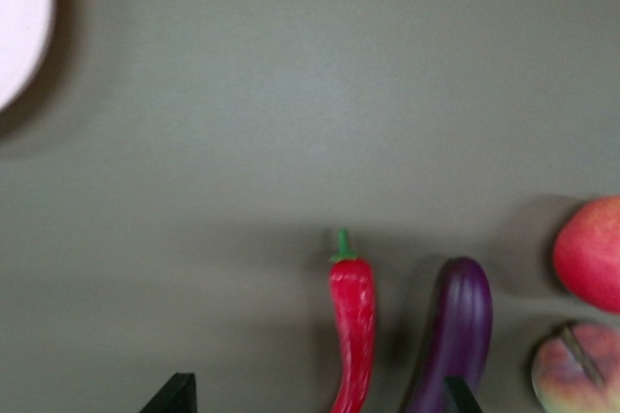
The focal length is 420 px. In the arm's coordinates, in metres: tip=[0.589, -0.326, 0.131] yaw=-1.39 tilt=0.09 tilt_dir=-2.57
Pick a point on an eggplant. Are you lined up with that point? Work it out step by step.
Eggplant: at (458, 335)
Where the gripper would land: (325, 280)
Offset right in the image ≈ 0.086 m
Offset up in the image ≈ -0.028 m
Image right, in the arm's axes = (cos(yaw), sin(yaw)) = (cos(-1.39), sin(-1.39)) = (0.180, -0.984)
Image up, in the arm's axes = (-sin(yaw), cos(yaw)) = (0.984, 0.180)
Move = offset right * image right + offset up * image up = 0.086 * (0.180, -0.984) + (-0.028) * (0.984, 0.180) = (-0.012, -0.090) m
Goal = tip + move = (0.589, -0.326) + (-0.012, -0.090) = (0.577, -0.416) m
Distance to move = sqrt((-0.012)^2 + (-0.090)^2) = 0.091 m
Lined up (within 0.02 m)? 0.091 >= 0.02, so no
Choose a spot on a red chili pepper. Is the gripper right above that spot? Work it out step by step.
Red chili pepper: at (351, 280)
Where the gripper would land: (325, 280)
Offset right in the image ≈ 0.017 m
Offset up in the image ≈ 0.006 m
Image right, in the arm's axes = (cos(yaw), sin(yaw)) = (cos(-1.39), sin(-1.39)) = (0.180, -0.984)
Image up, in the arm's axes = (-sin(yaw), cos(yaw)) = (0.984, 0.180)
Move = offset right * image right + offset up * image up = 0.017 * (0.180, -0.984) + 0.006 * (0.984, 0.180) = (0.009, -0.016) m
Goal = tip + move = (0.589, -0.326) + (0.009, -0.016) = (0.598, -0.342) m
Distance to move = sqrt(0.009^2 + (-0.016)^2) = 0.018 m
Lined up (within 0.02 m)? 0.018 < 0.02, so yes
